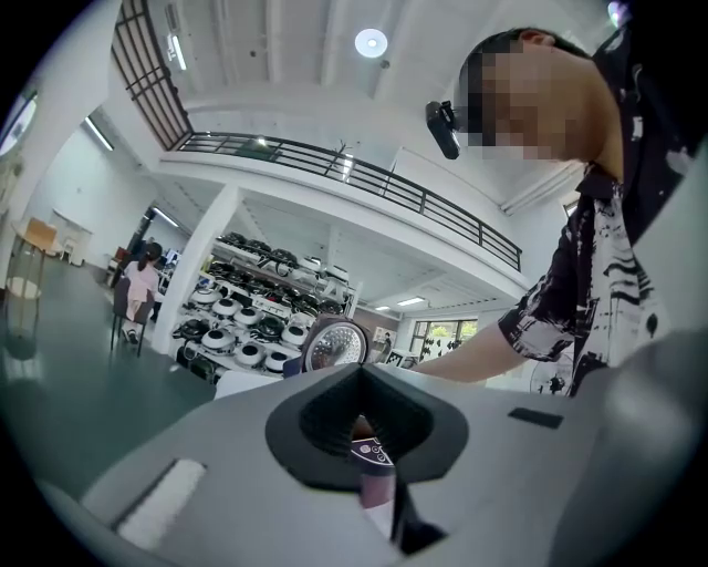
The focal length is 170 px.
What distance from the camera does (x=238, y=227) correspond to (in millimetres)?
3277

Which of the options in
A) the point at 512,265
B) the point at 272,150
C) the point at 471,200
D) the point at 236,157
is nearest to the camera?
the point at 236,157

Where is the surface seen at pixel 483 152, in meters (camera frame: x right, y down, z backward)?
(2.994, -3.027, -2.774)

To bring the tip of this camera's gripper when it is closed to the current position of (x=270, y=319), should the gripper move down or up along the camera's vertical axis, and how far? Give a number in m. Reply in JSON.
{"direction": "down", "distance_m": 0.395}

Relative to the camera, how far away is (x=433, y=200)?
2.633 metres

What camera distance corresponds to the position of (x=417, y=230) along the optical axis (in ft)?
6.961

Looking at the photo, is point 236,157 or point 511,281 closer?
point 236,157

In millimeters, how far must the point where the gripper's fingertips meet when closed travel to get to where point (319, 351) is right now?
455

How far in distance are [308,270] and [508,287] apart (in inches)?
128.06

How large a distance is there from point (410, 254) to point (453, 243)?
63.8 cm

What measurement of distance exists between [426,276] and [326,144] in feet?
15.261

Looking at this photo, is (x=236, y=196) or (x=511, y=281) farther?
(x=511, y=281)

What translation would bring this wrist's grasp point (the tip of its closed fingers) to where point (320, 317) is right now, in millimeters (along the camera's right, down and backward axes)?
(-122, 61, -399)

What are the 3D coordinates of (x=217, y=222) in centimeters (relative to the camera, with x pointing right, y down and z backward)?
(-177.2, -74.7, -170.1)

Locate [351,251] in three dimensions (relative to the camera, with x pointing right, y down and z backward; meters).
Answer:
(-0.112, -0.587, -3.368)

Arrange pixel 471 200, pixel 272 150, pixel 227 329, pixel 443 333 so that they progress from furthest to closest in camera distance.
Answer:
pixel 443 333
pixel 471 200
pixel 272 150
pixel 227 329

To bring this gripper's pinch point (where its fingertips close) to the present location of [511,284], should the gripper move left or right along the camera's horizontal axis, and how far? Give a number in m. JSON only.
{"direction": "right", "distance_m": 2.774}

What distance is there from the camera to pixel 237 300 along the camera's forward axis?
200.0 centimetres

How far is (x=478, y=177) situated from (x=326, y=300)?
4.252m

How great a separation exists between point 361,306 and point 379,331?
1278 millimetres

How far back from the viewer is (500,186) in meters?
3.022

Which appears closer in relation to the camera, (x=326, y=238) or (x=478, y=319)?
(x=326, y=238)

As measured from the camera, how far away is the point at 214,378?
151.0 centimetres

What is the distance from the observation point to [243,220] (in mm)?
2926

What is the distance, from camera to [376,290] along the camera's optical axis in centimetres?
518.8

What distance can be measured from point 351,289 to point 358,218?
87.5 centimetres

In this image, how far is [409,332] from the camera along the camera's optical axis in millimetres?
6116
